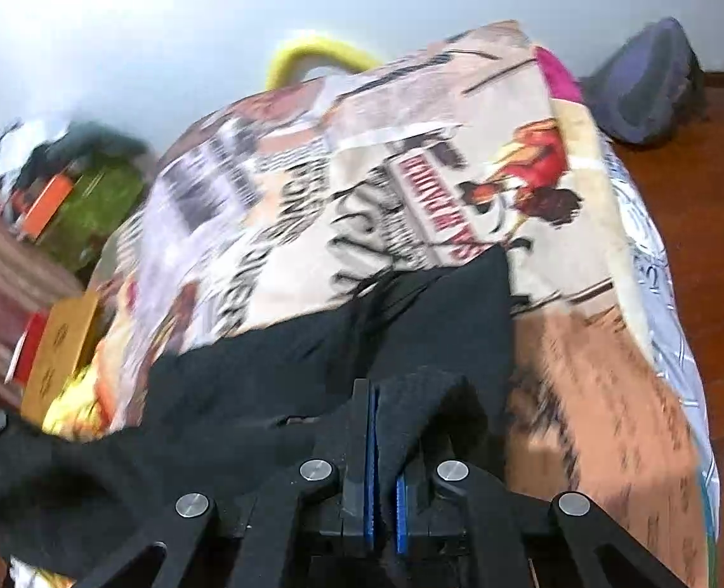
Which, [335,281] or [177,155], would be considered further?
[177,155]

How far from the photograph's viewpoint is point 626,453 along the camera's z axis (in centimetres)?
19.4

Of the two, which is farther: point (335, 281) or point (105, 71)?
point (105, 71)

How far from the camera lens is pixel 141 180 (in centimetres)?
161.9

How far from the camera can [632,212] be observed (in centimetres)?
44.2

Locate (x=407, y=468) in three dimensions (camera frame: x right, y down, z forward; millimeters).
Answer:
(10, 38, 78)

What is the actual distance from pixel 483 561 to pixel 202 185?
2.230 feet

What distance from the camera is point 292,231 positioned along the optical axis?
1.508 ft

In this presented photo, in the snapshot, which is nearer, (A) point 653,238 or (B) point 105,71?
(A) point 653,238

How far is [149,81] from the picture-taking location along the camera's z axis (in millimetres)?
1230

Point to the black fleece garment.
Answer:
[259, 436]

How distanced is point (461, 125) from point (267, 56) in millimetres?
1038

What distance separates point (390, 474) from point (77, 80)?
6.274ft

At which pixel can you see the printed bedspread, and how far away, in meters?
(386, 181), 0.499 meters

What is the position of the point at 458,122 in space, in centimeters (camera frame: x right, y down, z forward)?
(13.4, -24.1, 49.9)

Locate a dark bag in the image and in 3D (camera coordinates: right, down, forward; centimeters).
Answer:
(647,80), at (83.9, -64.0, 79.6)

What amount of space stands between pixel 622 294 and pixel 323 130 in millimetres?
486

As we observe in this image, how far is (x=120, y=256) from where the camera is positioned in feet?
3.413

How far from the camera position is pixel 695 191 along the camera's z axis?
0.791 m

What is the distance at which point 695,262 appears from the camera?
708mm
